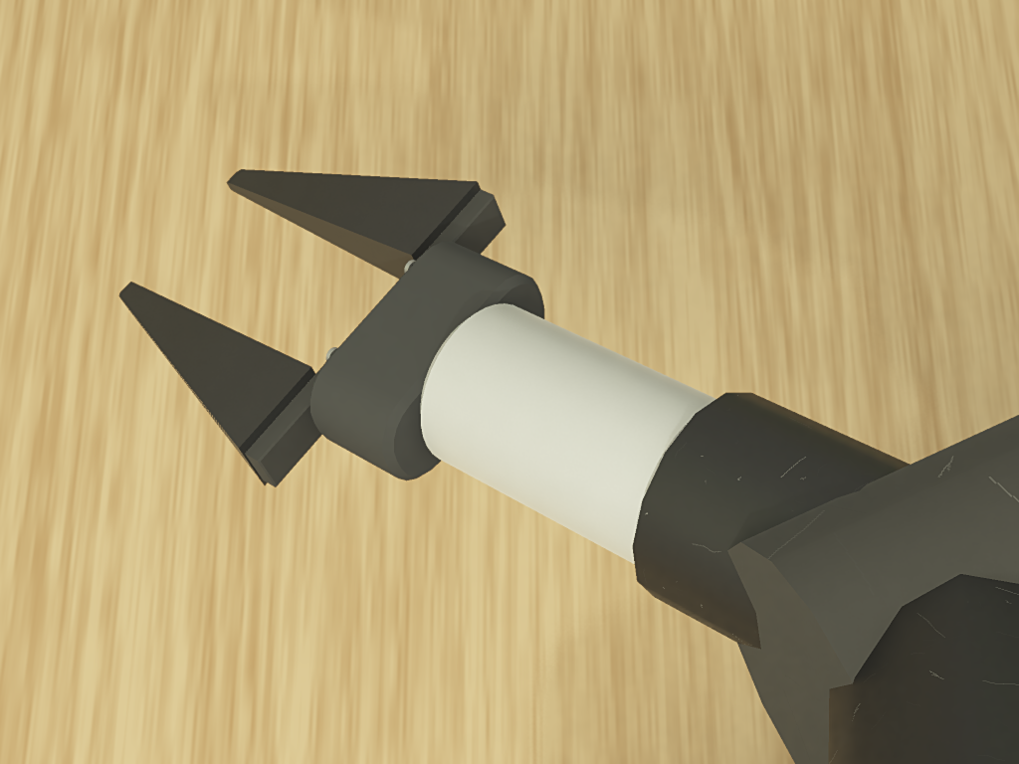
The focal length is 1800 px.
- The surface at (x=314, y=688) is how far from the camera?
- ~24.5 in
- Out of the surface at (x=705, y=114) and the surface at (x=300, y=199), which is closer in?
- The surface at (x=300, y=199)
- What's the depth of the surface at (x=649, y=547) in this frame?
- ~16.7 in
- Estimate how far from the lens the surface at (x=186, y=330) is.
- ~20.5 in
